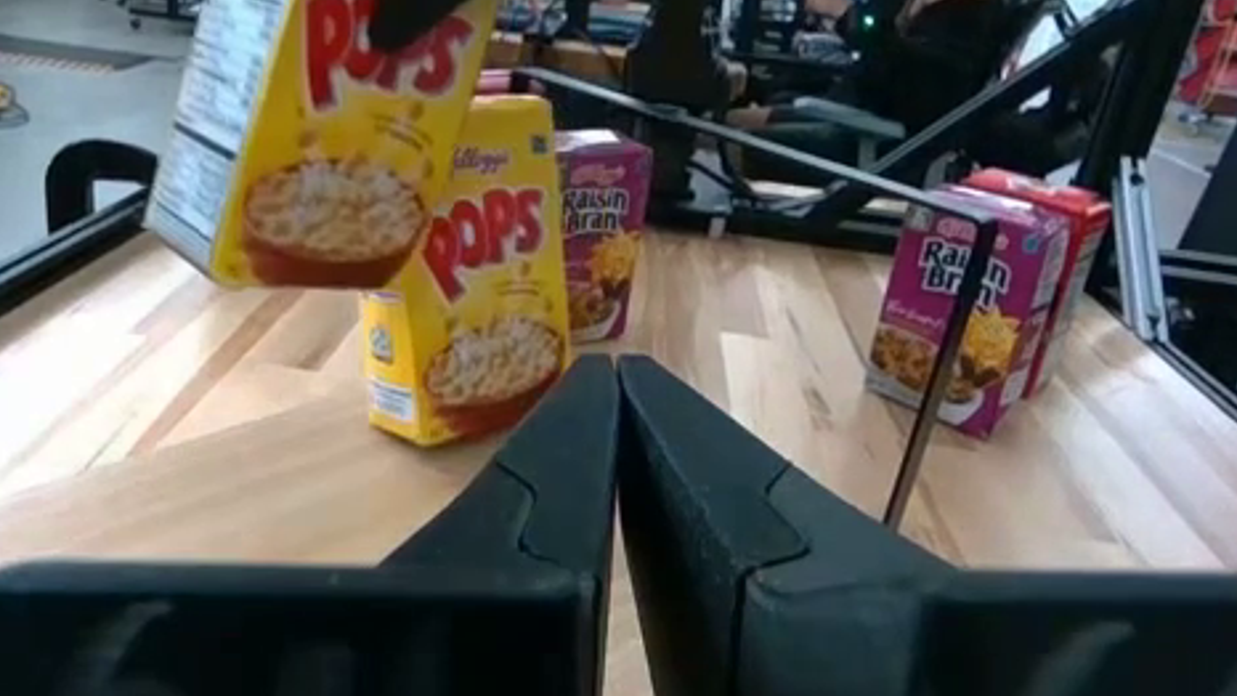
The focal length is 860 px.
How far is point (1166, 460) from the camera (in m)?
0.49
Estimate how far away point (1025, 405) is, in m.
0.53
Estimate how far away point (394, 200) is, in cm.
27.1
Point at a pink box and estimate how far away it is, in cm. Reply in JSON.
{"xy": [606, 160], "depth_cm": 49.8}
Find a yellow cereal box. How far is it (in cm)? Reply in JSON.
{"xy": [317, 120], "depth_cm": 24.6}
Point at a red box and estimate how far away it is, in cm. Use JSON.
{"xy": [1065, 200], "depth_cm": 50.3}
